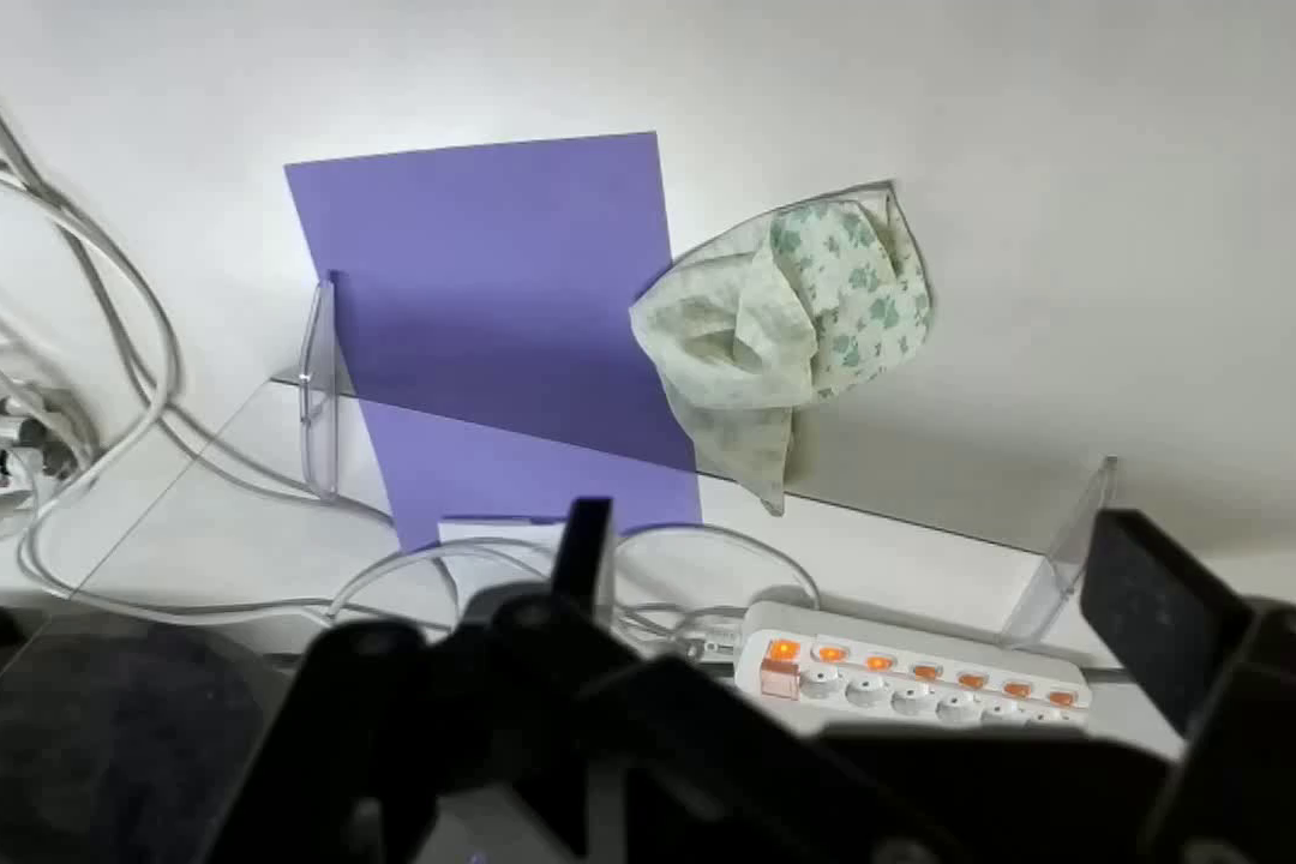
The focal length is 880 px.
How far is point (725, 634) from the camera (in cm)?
78.9
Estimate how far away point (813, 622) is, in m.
0.757
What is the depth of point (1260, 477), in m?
0.701
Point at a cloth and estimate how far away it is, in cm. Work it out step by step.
Location: (784, 313)
Opposite edges: (673, 412), (926, 285)
Size in pixels = √((926 − 673)² + (412 − 285)²) = 283 px
Actual size ≈ 20.5 cm
Depth = focal length × actual size / size in pixels = 880 × 20.5 / 283 = 63.7 cm
